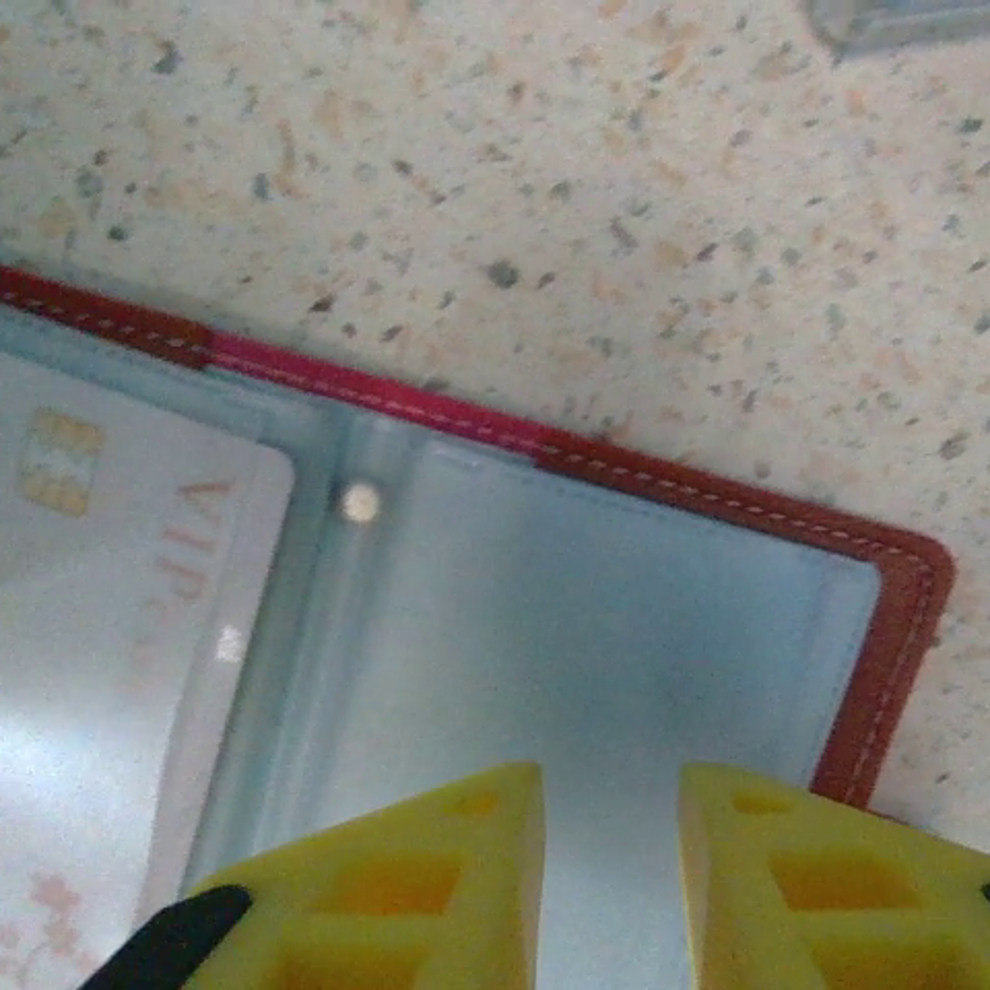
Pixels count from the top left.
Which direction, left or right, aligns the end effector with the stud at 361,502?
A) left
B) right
A) left

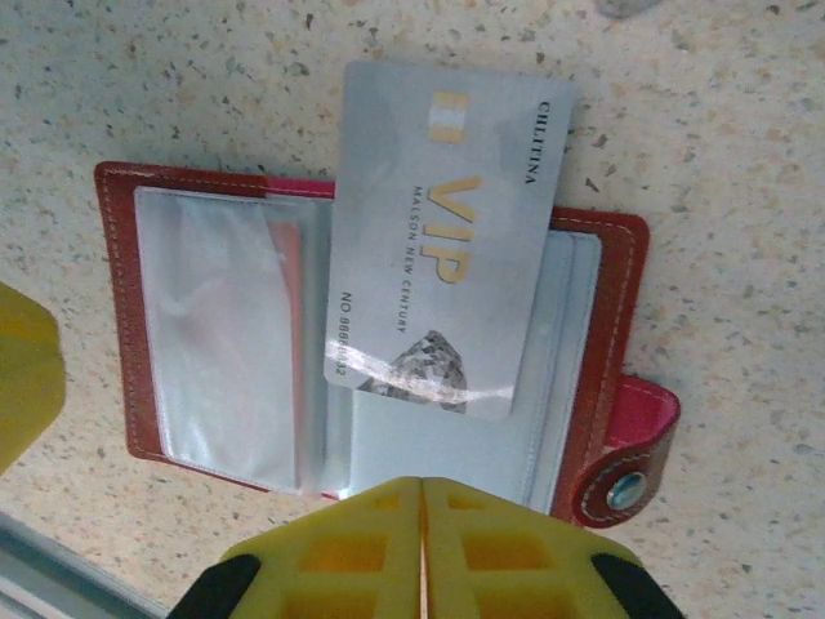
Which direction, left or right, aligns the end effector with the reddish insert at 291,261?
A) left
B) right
A) left

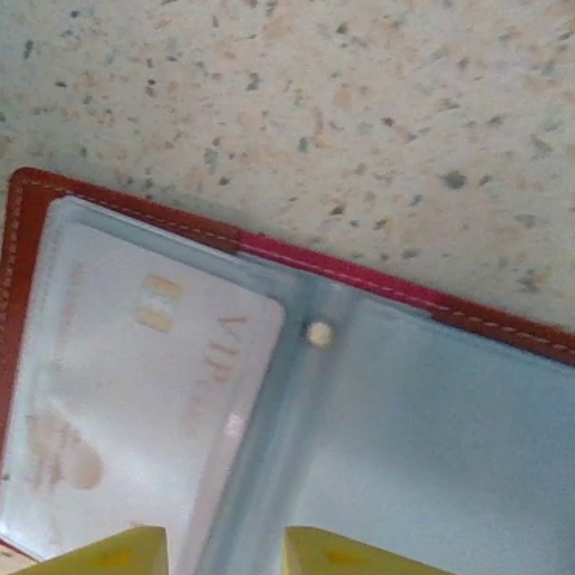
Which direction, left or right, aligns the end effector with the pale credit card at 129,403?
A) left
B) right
A) left

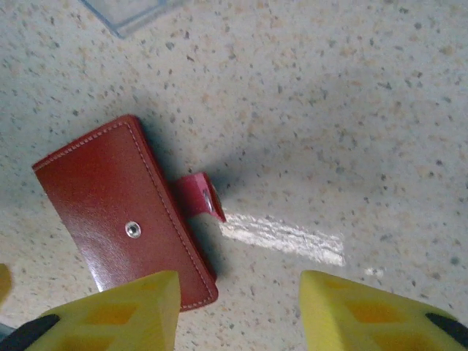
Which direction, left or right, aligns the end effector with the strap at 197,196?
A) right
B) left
B) left

